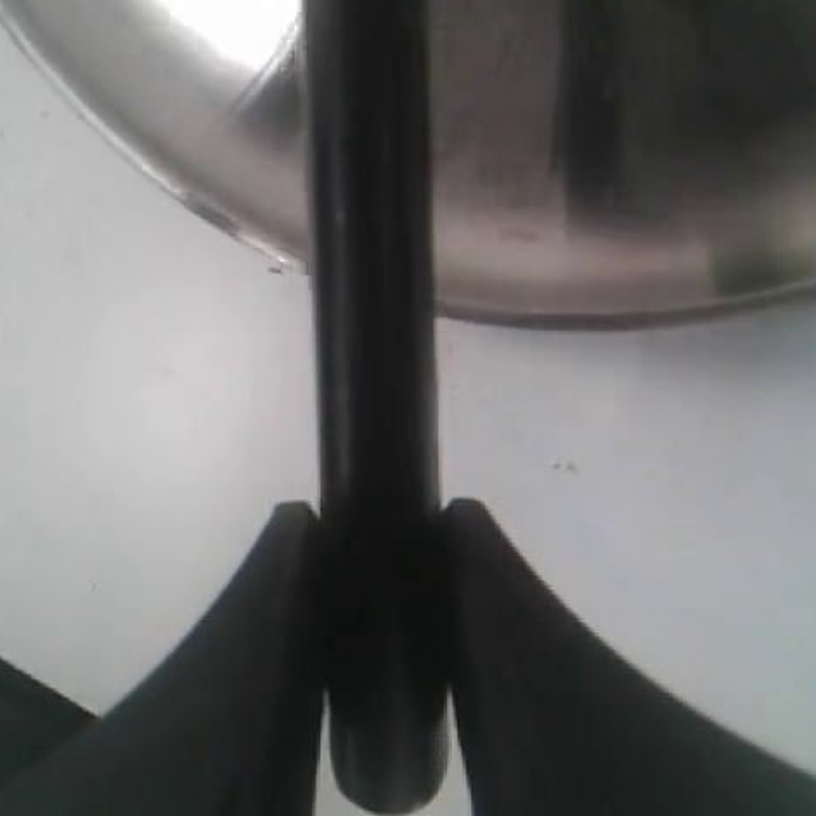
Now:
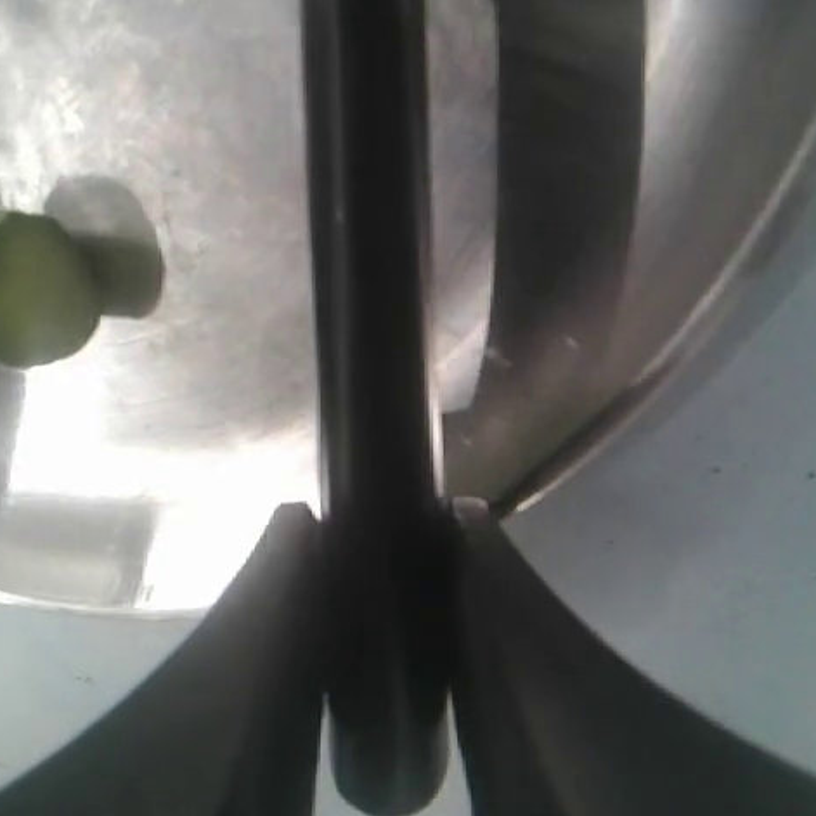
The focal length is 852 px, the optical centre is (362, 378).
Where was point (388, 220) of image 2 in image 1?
moved
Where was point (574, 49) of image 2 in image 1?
out of view
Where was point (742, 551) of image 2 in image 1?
out of view
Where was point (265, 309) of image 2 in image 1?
out of view
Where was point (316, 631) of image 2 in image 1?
on the gripper
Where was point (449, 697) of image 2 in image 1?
on the gripper
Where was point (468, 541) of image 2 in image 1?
on the gripper
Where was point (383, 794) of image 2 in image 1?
on the gripper
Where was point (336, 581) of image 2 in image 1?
on the gripper
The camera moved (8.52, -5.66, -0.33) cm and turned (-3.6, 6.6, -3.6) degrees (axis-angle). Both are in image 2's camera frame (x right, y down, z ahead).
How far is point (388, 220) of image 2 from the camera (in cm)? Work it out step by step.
Match in image 1: it moved, so can't triangulate
Estimated depth ≈ 9.9 cm
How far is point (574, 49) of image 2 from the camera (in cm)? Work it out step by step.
Match in image 1: out of view, so can't triangulate
Estimated depth ≈ 11.0 cm
